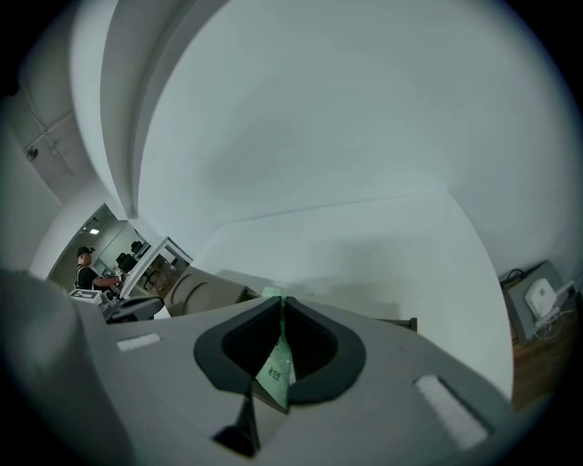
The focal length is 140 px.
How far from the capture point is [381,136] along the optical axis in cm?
19.4

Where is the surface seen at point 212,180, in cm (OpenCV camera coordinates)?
(-26.9, -17.8, 44.0)

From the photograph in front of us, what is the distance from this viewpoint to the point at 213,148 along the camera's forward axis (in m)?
0.342

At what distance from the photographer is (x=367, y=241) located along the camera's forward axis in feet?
0.721

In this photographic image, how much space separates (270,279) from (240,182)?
0.306m

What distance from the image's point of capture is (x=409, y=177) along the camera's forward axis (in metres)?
0.217

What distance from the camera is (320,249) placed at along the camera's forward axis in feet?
0.842

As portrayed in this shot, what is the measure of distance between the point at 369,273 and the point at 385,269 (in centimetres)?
2.5

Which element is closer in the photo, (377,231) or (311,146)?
(377,231)

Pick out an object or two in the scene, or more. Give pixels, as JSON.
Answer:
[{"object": "packet", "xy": [276, 369]}, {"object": "person", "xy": [89, 270]}]

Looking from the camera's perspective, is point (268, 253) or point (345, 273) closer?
point (345, 273)

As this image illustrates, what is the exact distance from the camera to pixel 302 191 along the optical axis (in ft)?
1.132

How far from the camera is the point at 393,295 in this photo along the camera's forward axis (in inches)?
5.63

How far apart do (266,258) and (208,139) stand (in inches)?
14.82

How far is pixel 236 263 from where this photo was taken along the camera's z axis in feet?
1.133

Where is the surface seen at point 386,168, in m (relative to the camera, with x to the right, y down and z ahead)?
(0.197, -0.124, 0.228)

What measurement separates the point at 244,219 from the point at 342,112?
460 millimetres

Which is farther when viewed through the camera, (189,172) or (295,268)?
(189,172)
